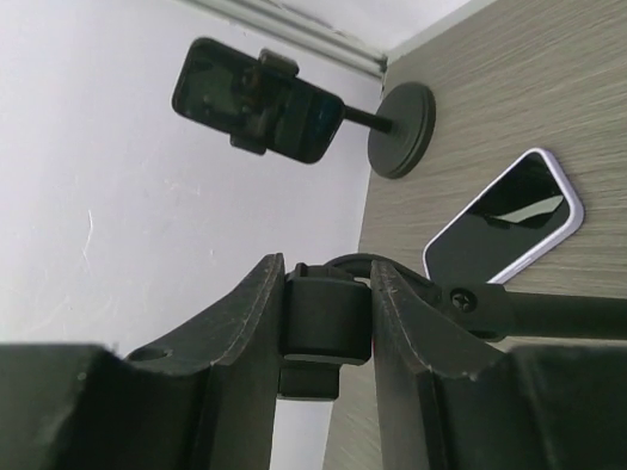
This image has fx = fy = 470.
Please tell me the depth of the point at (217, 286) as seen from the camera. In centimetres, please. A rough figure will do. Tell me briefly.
Somewhere near 58 cm.
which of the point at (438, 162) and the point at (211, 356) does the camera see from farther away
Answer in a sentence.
It's the point at (438, 162).
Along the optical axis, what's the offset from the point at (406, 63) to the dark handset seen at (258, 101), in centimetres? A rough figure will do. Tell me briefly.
Something like -14 cm.
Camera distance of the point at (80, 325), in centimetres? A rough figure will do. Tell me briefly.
Roughly 52 cm.
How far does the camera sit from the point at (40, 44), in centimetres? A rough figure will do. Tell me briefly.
50 cm or so.
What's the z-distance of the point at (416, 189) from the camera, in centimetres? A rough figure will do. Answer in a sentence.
The camera is 49 cm from the point at (416, 189).
